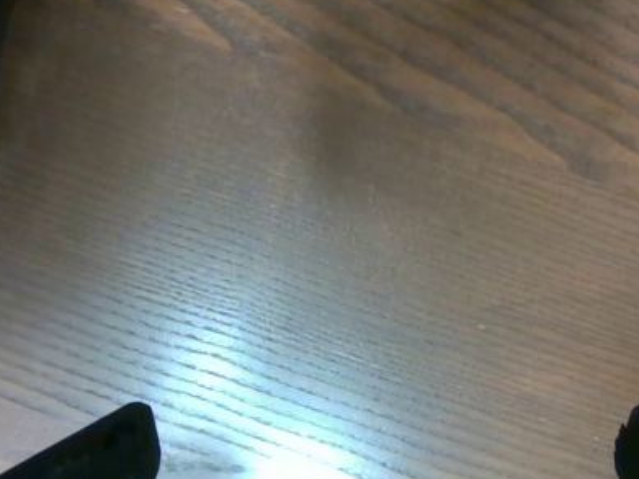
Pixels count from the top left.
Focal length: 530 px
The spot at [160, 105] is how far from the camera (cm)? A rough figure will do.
24
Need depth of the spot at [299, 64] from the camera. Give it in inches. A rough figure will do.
9
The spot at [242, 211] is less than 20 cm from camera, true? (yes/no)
No.
